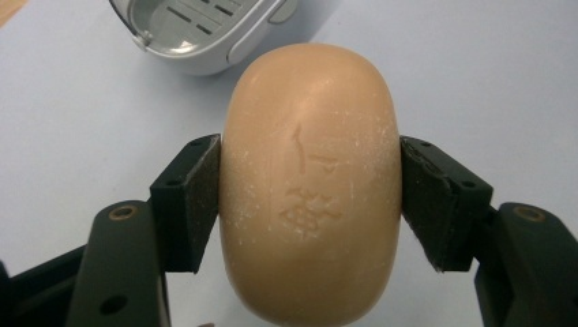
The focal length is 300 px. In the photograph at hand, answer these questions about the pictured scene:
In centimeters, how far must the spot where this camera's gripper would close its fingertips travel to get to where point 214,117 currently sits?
11.4

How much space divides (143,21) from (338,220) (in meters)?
0.17

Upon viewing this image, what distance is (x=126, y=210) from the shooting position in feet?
0.24

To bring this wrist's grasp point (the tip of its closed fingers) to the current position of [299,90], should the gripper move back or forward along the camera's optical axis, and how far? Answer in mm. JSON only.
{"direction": "back", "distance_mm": 26}

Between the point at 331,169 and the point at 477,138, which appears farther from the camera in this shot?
the point at 477,138

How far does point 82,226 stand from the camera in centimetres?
19.4

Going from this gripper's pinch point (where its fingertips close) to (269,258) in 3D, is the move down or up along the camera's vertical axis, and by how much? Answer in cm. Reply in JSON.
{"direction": "down", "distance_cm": 3.0}

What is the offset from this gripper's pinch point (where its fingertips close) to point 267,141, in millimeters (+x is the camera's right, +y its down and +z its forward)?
(-10, -2, -27)

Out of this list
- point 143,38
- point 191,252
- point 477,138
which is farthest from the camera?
point 477,138

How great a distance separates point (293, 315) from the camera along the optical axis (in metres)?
0.08

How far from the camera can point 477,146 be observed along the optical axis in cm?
19.1

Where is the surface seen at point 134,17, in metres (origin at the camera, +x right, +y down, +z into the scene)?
(-0.091, -0.087, 0.173)

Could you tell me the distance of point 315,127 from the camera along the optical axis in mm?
79

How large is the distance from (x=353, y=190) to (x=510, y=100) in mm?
182

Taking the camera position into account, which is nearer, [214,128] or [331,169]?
[331,169]

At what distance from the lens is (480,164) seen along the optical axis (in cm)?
18.9

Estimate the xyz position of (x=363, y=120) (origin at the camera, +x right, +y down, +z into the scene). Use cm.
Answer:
(2.1, -1.2, 8.2)

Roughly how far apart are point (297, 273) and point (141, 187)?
6.16 inches

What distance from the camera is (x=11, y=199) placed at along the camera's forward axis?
20.0 centimetres

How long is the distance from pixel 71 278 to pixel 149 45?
13.7 cm

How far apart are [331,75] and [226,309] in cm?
15.8

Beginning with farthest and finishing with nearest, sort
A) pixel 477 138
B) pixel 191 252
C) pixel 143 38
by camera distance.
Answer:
pixel 477 138 > pixel 143 38 > pixel 191 252

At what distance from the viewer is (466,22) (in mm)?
209

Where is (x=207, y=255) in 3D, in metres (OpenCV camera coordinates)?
(-0.051, 0.058, 0.187)

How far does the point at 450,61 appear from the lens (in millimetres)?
203

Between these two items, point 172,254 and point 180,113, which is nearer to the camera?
point 172,254

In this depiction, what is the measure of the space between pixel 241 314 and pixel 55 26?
251 millimetres
